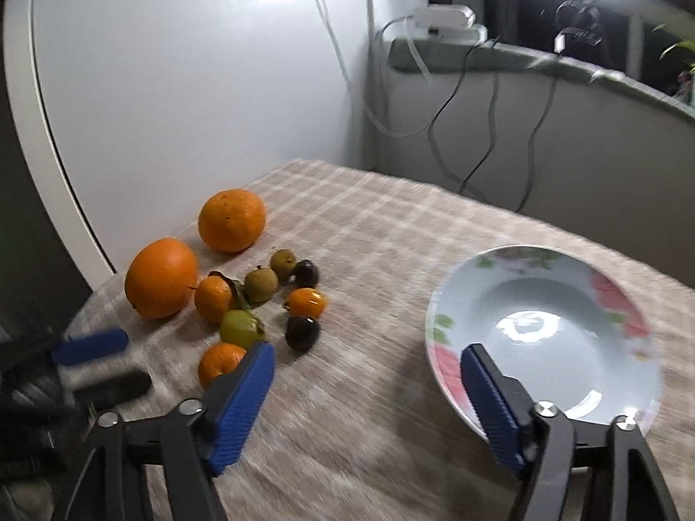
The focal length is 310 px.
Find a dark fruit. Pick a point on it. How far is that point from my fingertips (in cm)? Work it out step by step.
Where the fingertips would meet: at (367, 350), depth ≈ 12.9 cm
Dark fruit: at (303, 332), depth ≈ 19.9 cm
Forward = object depth - fingertip depth = 19.9 - 12.9 = 7.0 cm
Right of the fingertips ≈ -4.3 cm
Down from the fingertips ≈ 0.8 cm
Straight-line distance = √(forward² + right² + down²) = √(7.0² + (-4.3)² + 0.8²) = 8.3 cm
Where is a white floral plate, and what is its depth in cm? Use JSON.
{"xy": [552, 321], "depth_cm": 20.3}
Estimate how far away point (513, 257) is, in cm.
22.5
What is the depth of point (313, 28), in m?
0.415
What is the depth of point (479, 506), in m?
0.117
